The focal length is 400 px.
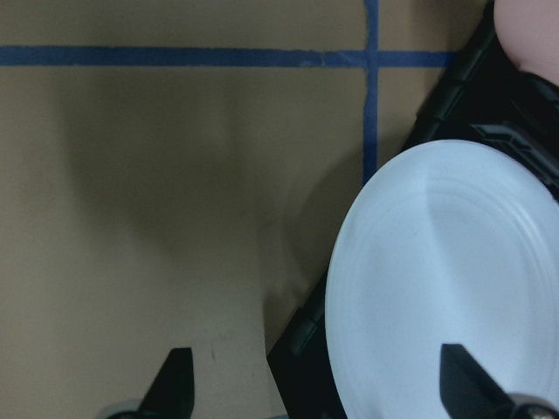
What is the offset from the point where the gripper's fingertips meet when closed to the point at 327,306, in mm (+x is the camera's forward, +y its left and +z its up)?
(31, -9, 12)

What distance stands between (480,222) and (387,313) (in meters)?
0.085

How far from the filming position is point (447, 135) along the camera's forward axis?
245 mm

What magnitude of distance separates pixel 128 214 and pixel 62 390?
4.35 inches

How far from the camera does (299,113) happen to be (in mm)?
243

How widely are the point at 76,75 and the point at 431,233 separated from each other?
0.708 feet

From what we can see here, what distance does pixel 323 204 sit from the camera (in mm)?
256

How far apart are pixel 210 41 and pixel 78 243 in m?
0.134

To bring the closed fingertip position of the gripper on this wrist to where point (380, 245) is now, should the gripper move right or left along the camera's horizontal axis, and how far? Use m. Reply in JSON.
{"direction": "right", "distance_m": 0.043}

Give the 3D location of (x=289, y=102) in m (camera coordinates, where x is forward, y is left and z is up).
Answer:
(0.241, -0.005, 0.065)

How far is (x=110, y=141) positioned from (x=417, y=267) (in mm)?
188

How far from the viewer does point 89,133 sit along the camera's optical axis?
21.7 cm

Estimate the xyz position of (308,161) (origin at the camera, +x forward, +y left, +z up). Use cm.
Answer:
(24.9, -1.7, 3.0)

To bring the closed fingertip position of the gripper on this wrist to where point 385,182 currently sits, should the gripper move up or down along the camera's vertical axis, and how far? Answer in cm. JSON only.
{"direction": "up", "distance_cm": 7.3}

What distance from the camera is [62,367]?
0.232 meters

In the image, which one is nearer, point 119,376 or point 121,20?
point 121,20

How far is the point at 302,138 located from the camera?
246 mm

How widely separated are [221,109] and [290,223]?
7.9cm

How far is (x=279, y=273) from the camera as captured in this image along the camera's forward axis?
0.839 ft

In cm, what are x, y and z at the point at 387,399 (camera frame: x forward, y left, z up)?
(22.5, -5.9, -10.5)

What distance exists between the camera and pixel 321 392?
220mm

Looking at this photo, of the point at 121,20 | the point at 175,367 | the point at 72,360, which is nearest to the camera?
the point at 175,367

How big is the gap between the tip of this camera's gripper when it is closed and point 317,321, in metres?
0.087

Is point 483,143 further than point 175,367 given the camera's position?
Yes

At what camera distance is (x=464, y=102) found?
0.241 metres

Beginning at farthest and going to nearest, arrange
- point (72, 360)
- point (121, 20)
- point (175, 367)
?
1. point (72, 360)
2. point (121, 20)
3. point (175, 367)

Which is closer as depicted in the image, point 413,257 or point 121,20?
point 121,20
